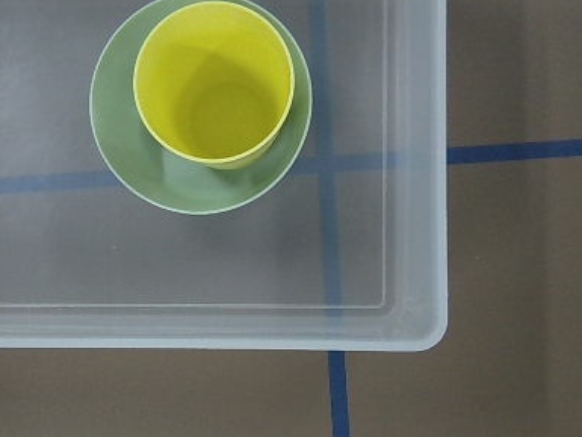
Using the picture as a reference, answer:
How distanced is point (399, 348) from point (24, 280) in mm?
234

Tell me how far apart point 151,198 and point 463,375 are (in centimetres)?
20.4

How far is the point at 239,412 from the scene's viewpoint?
0.406 meters

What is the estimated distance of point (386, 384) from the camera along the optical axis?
0.406m

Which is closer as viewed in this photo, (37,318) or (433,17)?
(433,17)

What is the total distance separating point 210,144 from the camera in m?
0.416

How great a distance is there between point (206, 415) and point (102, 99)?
0.189 meters

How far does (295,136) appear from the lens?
1.245 feet

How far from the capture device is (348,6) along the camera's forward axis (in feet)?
1.402

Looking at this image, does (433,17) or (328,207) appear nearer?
(433,17)

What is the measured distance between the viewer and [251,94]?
41.4 centimetres

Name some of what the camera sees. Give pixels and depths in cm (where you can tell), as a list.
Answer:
- bowl (127, 133): 38.4 cm
- cup (215, 80): 41.0 cm
- box (422, 133)

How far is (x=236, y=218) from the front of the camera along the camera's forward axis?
417 millimetres

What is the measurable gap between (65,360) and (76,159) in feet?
0.395

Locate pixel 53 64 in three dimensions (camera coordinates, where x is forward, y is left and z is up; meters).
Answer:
(0.427, 0.143, 0.092)

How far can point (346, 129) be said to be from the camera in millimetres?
421

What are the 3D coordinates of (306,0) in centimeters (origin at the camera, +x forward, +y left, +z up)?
(42.8, -0.9, 12.8)

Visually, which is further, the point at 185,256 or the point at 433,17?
the point at 185,256
